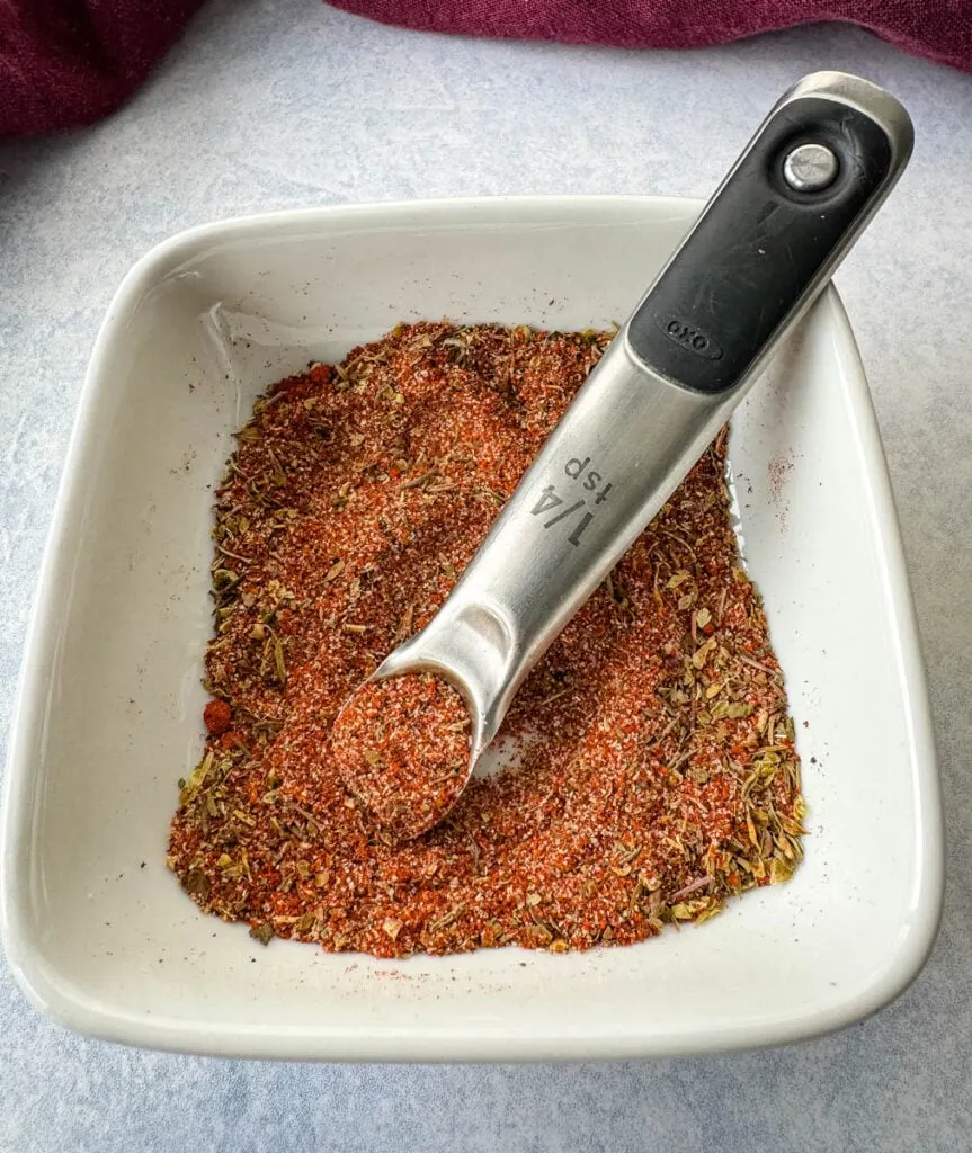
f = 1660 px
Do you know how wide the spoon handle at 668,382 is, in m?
0.016m
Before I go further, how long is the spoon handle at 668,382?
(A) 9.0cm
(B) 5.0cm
A
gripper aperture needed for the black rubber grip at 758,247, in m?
0.015m
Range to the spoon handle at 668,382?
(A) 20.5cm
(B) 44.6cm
A
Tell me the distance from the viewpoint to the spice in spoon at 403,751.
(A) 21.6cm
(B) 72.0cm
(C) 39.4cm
A
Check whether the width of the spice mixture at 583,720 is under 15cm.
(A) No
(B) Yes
B
